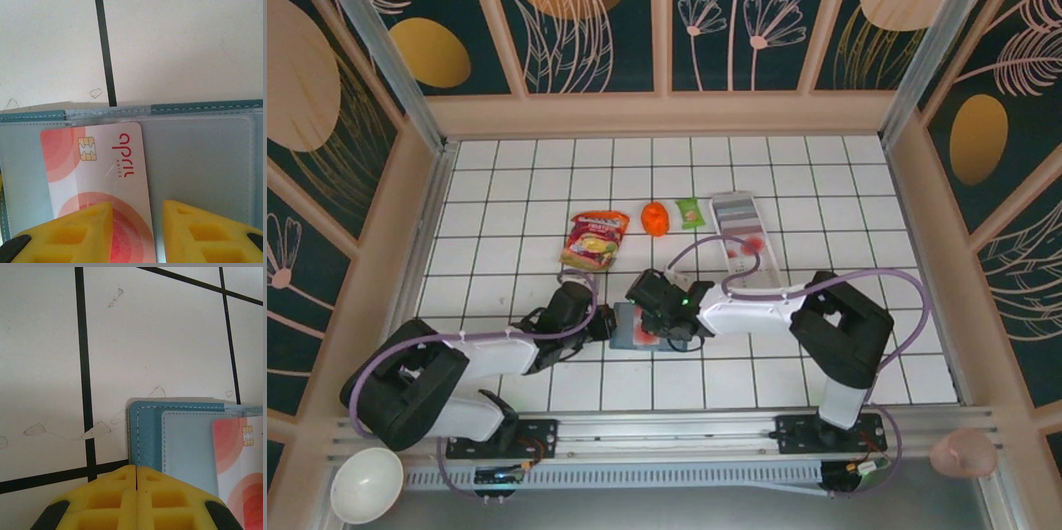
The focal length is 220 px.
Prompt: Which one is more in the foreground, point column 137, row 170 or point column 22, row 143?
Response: point column 137, row 170

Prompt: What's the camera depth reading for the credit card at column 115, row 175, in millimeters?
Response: 99

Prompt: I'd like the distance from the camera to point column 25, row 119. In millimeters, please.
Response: 119

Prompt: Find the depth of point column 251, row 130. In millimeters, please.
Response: 82

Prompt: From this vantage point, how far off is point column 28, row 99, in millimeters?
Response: 120

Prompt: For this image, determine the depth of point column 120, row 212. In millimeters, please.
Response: 101

